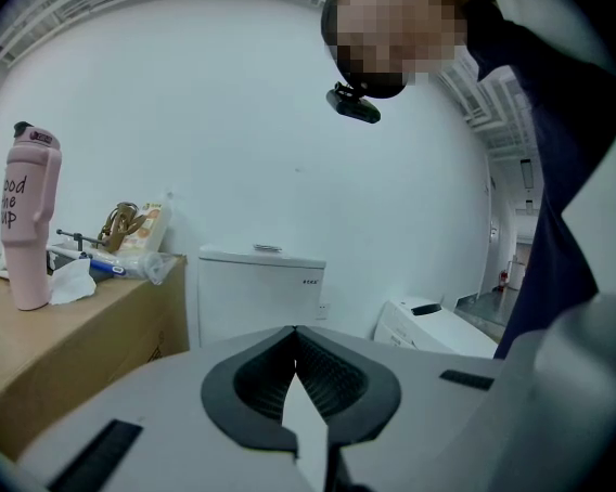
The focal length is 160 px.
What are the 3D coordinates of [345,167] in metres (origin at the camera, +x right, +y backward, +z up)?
(0.175, -0.710, 0.361)

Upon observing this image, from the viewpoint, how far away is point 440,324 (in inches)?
23.99

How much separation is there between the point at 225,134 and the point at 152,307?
63.3cm

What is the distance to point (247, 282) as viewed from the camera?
40.2cm

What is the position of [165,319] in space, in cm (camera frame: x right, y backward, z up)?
(-40.2, -34.3, -20.8)

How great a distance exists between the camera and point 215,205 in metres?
0.540

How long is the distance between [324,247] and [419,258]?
2.260ft

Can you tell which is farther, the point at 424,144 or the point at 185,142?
the point at 424,144

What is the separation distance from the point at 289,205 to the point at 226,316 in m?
0.458

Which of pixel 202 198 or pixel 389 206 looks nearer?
pixel 202 198

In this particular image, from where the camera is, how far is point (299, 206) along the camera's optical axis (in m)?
0.653

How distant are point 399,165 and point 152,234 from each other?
1.153 meters

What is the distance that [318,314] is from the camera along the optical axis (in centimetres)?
73.7

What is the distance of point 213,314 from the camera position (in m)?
0.381

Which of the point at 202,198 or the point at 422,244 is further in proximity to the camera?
the point at 422,244

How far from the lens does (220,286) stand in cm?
38.0

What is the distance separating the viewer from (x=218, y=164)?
52.7 centimetres
